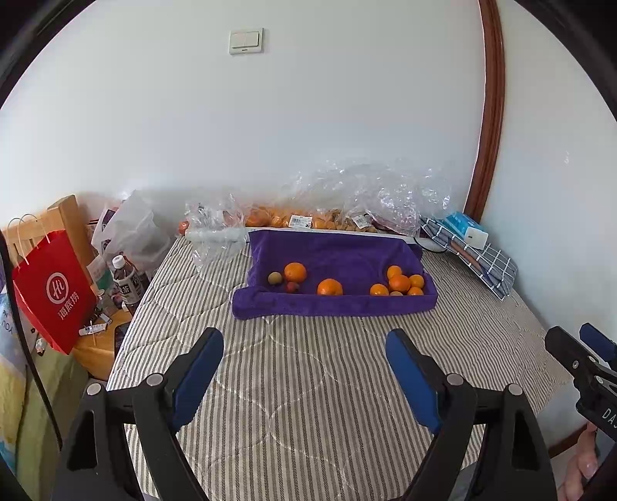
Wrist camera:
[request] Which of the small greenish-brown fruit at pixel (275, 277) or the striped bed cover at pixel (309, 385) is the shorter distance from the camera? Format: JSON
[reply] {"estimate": "striped bed cover"}
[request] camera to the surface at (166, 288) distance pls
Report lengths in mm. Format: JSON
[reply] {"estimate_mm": 403}
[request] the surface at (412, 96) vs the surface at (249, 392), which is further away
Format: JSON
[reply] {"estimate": "surface at (412, 96)"}
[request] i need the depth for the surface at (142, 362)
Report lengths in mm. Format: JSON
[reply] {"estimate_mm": 268}
